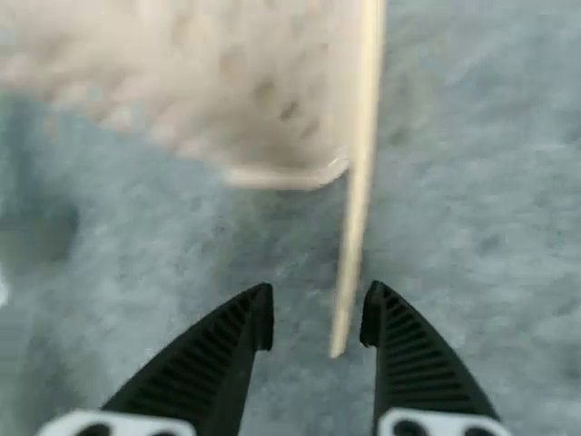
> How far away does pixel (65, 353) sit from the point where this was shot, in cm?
22.2 centimeters
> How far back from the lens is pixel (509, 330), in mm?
134 millimeters
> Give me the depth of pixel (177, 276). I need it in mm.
196 millimeters
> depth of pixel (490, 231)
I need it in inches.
5.5 inches
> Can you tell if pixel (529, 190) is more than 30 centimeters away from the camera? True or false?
false
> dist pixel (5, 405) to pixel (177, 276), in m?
0.146 meters
